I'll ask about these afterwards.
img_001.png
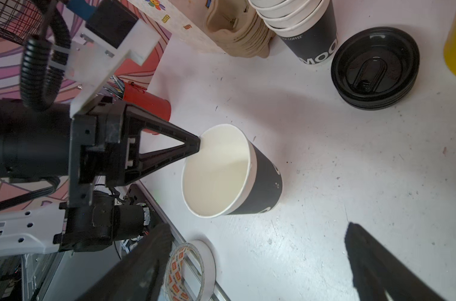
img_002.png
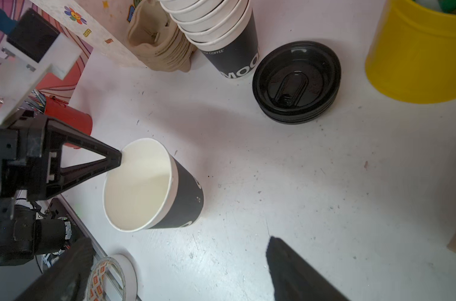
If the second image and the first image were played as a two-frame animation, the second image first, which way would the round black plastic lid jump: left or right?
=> Right.
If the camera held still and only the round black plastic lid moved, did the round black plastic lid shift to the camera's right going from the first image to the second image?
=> No.
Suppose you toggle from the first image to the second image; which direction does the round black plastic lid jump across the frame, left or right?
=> Left.
